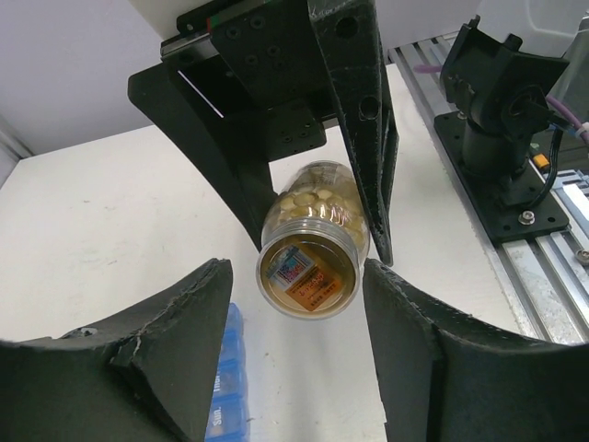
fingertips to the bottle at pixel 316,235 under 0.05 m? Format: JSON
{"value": true}
